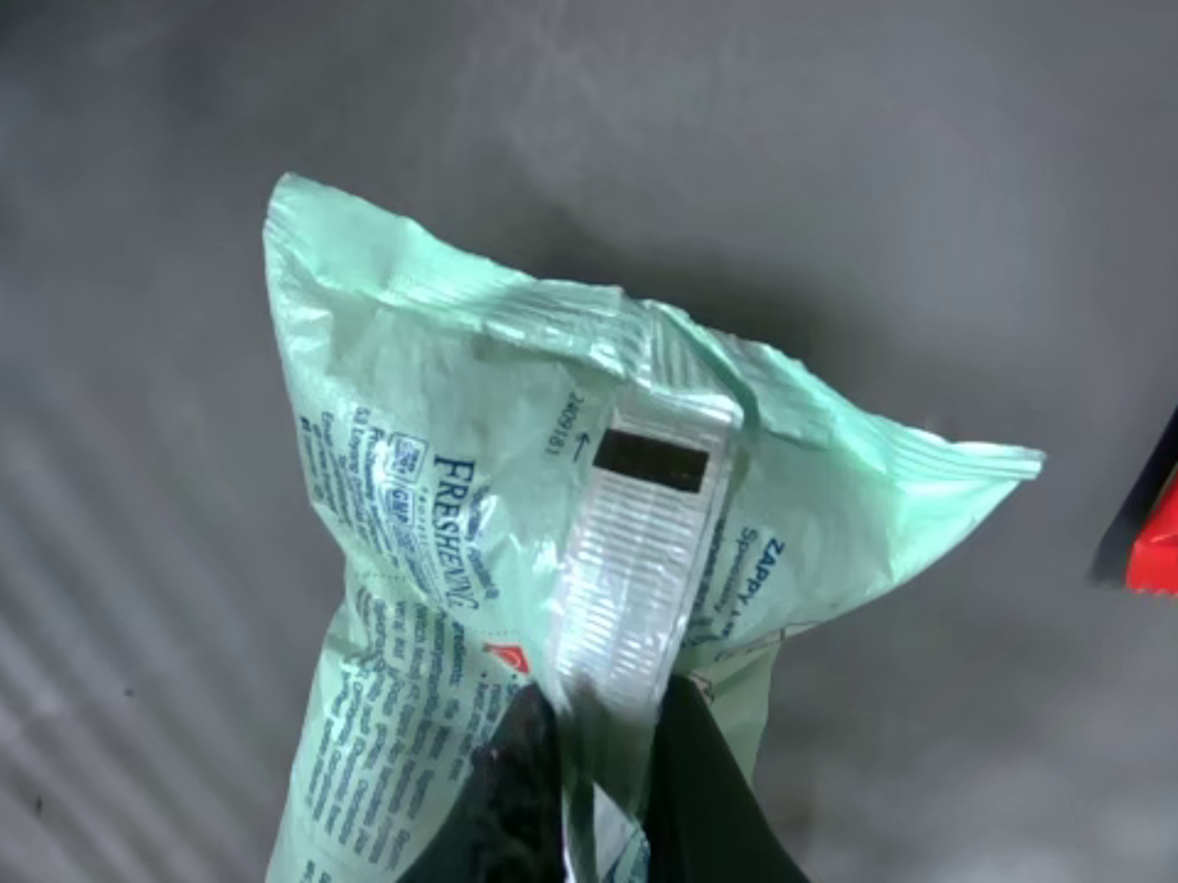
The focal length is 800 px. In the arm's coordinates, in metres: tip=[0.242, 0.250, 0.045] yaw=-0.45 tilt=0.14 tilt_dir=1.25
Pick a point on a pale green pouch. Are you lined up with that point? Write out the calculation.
Pale green pouch: pixel (469, 526)
Going straight down, the gripper lands at: (608, 725)
Offset right in the picture ≈ -0.017 m
Offset up in the picture ≈ 0.023 m
Picture right, in the arm's axes = (cos(yaw), sin(yaw)) = (cos(-0.45), sin(-0.45)) = (0.900, -0.435)
Picture up, in the arm's axes = (-sin(yaw), cos(yaw)) = (0.435, 0.900)
Move = offset right × picture right + offset up × picture up = -0.017 × (0.900, -0.435) + 0.023 × (0.435, 0.900) = (-0.005, 0.028) m
Target = tip + move = (0.242, 0.250) + (-0.005, 0.028) = (0.237, 0.278) m
Distance to move = √((-0.005)² + 0.028²) = 0.028 m
Lined up (within 0.02 m)? 0.028 ≥ 0.02, so no
